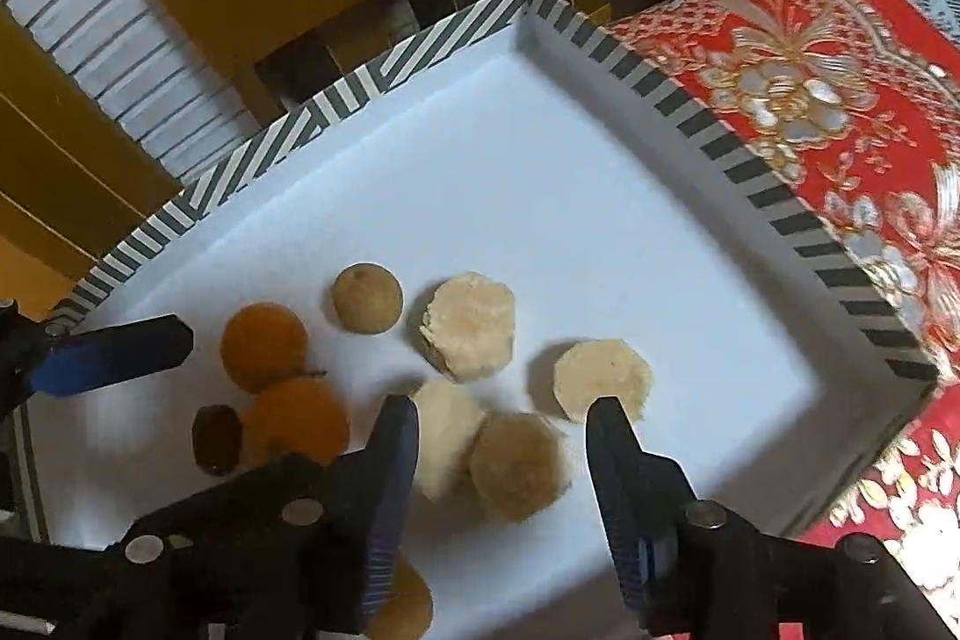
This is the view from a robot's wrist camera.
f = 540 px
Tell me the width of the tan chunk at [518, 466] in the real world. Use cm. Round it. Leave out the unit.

3

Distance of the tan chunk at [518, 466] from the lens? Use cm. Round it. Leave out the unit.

15

